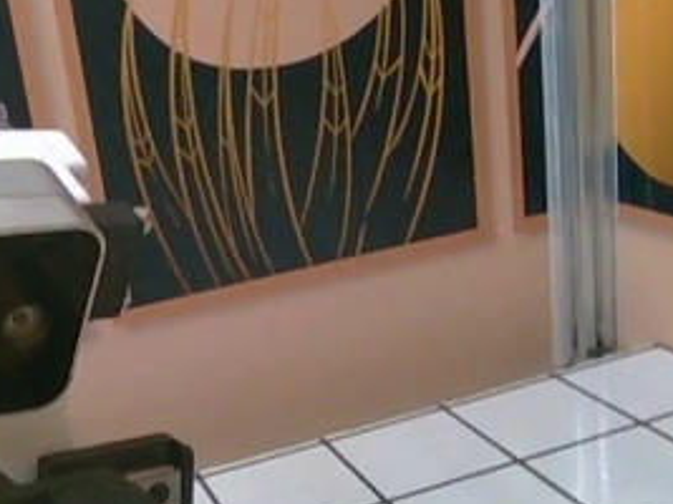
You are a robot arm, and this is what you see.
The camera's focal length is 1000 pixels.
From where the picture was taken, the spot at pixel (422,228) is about 0.847 metres away.
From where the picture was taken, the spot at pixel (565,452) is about 0.711 metres away.
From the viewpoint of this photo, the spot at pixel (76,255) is 0.161 metres away.
